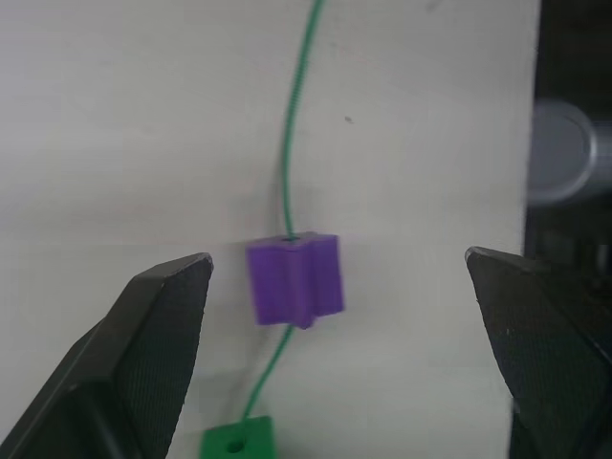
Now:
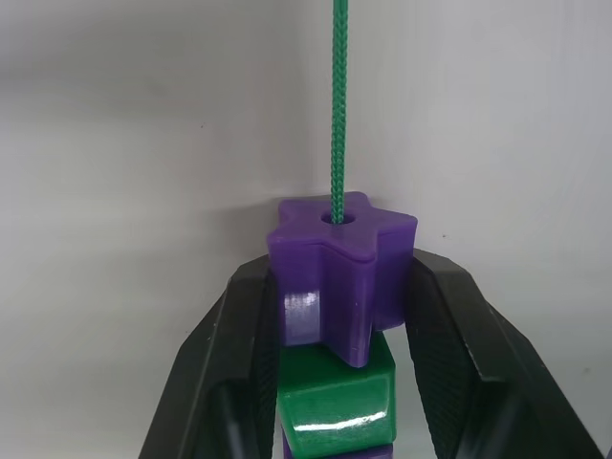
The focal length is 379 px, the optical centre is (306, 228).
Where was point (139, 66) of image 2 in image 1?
[157, 218]
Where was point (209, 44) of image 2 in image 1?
[203, 206]
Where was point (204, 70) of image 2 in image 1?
[198, 221]
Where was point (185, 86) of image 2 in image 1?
[185, 230]
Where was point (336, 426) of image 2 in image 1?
out of view
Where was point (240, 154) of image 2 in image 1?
[217, 274]
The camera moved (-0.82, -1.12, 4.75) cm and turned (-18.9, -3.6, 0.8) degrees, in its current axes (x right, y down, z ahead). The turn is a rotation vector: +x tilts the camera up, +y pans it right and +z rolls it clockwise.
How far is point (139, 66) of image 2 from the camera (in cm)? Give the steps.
In image 1: (157, 218)
Lens distortion: small
Without the rotation = (157, 218) rotated by (18.9, 3.6, -0.8) degrees = (174, 91)
Shift in x = 174 - 139 = 35 px
Pixels from centre = 174 - 306 = -132 px
Depth = (focal length * move right - pixels from centre * move ahead) / shift = (379 * (-0.82) - (-132) * 4.75) / 35 = (-310.78 - (-627)) / 35 = 316.22 / 35 = 9.0 cm
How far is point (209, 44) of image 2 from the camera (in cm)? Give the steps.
In image 1: (203, 206)
Lens distortion: small
Without the rotation = (203, 206) rotated by (18.9, 3.6, -0.8) degrees = (220, 76)
Shift in y = 76 - 44 = 32 px
Pixels from centre = 76 - 228 = -152 px
Depth = (focal length * move down - pixels from centre * move ahead) / shift = (379 * (-1.12) - (-152) * 4.75) / 32 = (-424.48 - (-722)) / 32 = 297.52 / 32 = 9.3 cm
